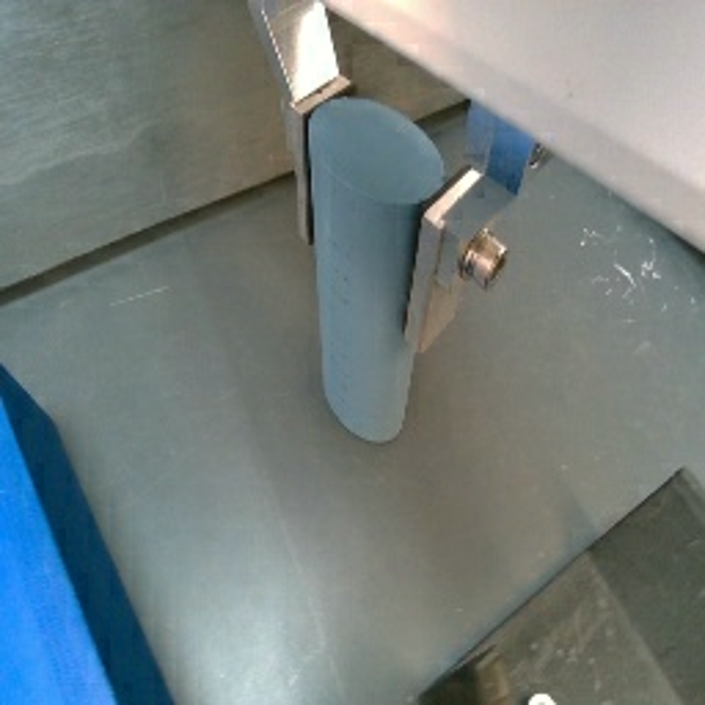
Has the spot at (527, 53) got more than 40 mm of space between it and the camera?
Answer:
Yes.
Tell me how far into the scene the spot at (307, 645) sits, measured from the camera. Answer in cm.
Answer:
15.6 cm from the camera.
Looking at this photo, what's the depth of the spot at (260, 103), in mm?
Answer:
That's 245 mm.
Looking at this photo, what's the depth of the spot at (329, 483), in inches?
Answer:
I'd estimate 7.2 in.
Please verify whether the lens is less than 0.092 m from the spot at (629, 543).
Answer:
No.
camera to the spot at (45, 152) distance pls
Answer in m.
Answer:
The spot at (45, 152) sits about 0.214 m away.
